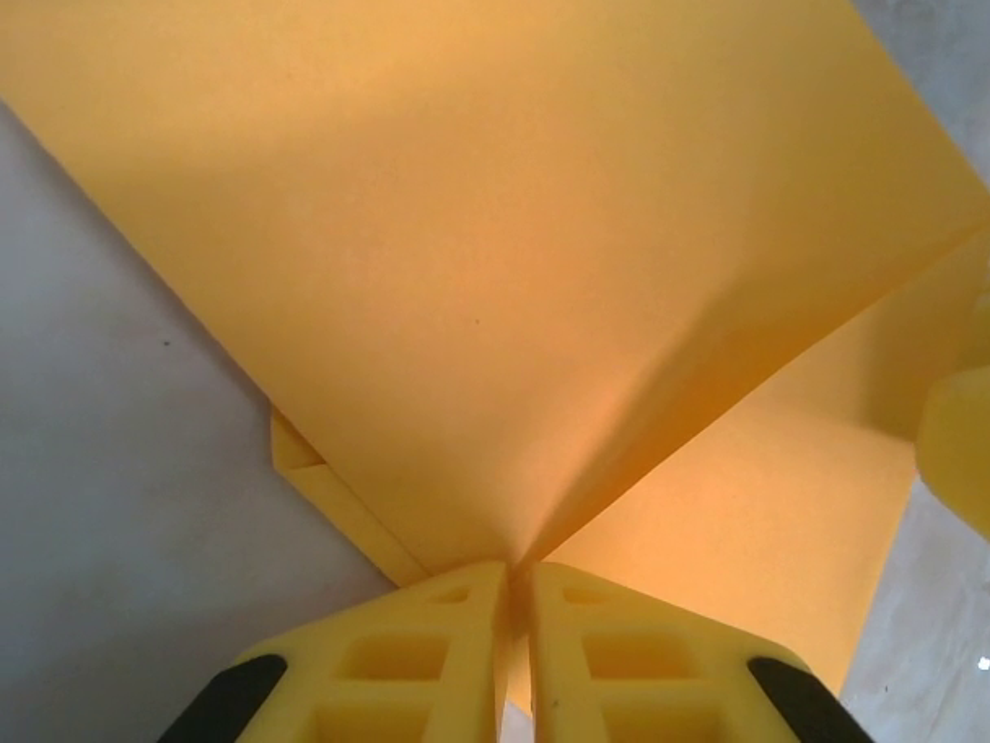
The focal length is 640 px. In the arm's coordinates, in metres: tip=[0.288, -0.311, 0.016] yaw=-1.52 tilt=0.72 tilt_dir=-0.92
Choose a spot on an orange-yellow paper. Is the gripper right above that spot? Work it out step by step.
Orange-yellow paper: at (541, 230)
Spot straight below the gripper: (514, 590)
Gap right in the picture ~ 0.005 m
Gap up in the picture ~ 0.052 m
Picture right, in the arm's axes = (cos(yaw), sin(yaw)) = (cos(-1.52), sin(-1.52)) = (0.051, -0.999)
Picture up, in the arm's axes = (-sin(yaw), cos(yaw)) = (0.999, 0.051)
Move = gap right * picture right + gap up * picture up = 0.005 * (0.051, -0.999) + 0.052 * (0.999, 0.051) = (0.052, -0.002) m
Target = tip + move = (0.288, -0.311) + (0.052, -0.002) = (0.340, -0.313) m
Length of the move = sqrt(0.052**2 + (-0.002)**2) = 0.052 m
Lined up (within 0.02 m)? 0.052 >= 0.02, so no
